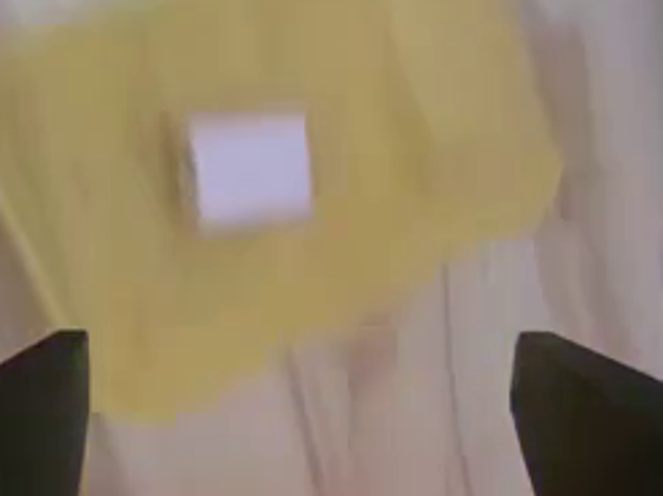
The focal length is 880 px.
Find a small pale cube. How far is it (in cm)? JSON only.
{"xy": [251, 179], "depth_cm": 31.7}
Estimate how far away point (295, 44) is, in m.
0.347
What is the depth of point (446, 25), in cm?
36.8
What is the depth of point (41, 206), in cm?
32.0
